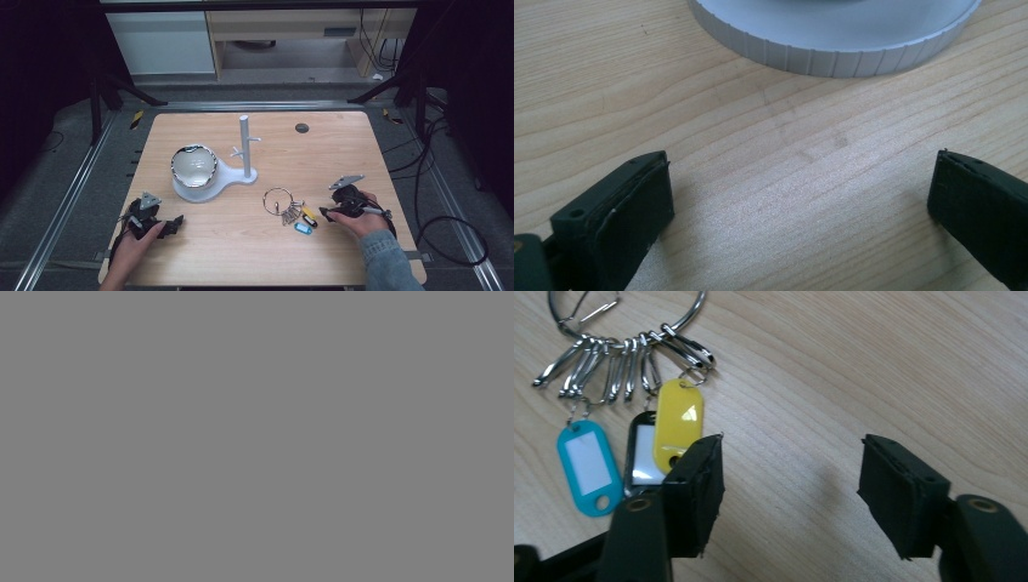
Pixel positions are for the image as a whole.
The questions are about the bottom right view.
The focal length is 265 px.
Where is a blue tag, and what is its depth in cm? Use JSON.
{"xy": [587, 463], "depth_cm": 12.1}
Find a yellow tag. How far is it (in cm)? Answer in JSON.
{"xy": [679, 421], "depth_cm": 12.6}
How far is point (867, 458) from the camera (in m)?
0.09
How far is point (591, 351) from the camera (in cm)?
13.9
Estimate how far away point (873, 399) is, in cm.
14.2
